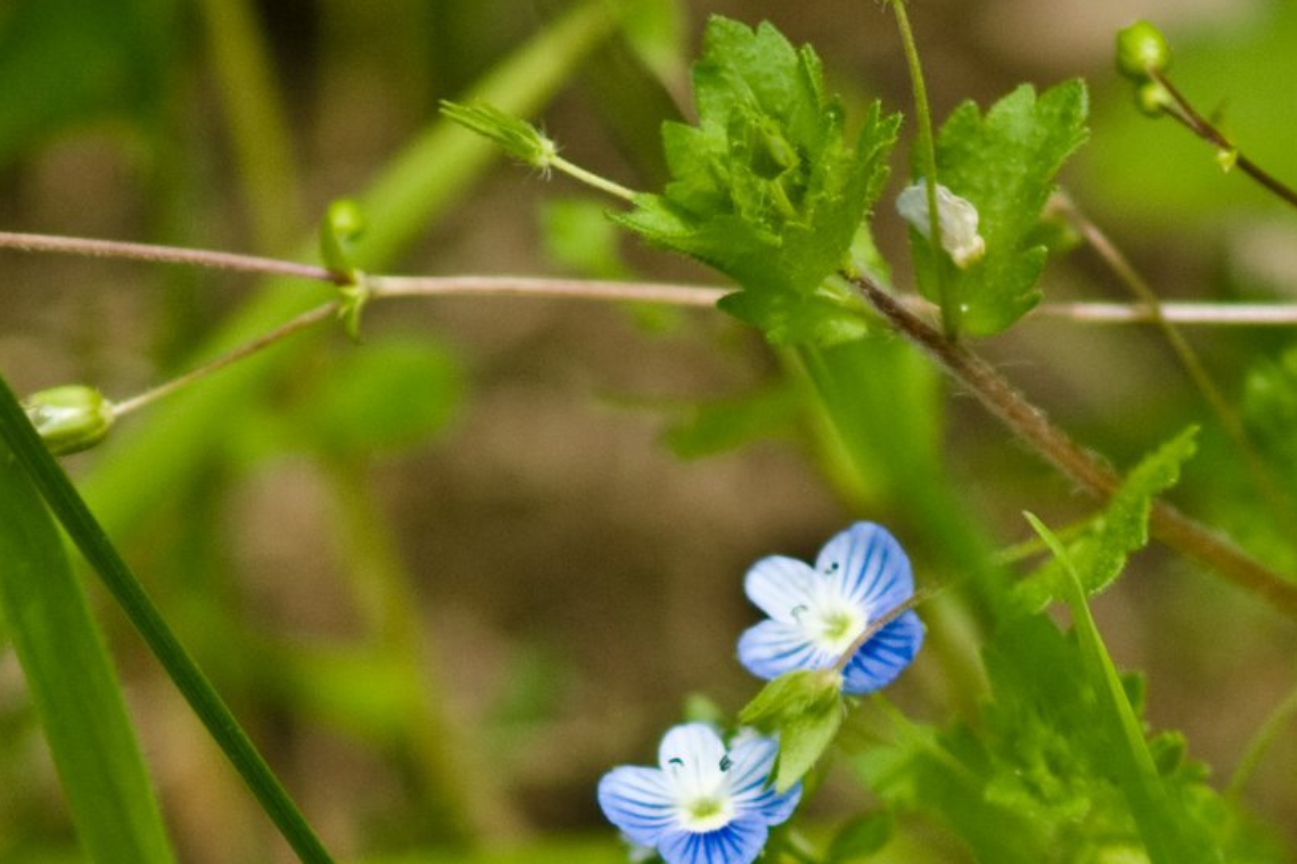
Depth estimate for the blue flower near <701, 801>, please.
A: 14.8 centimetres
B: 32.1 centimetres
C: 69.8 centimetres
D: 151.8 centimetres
A

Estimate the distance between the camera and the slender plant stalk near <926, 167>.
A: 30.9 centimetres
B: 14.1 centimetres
B

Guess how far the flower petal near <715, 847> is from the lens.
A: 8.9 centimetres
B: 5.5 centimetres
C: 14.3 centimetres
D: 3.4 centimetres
C

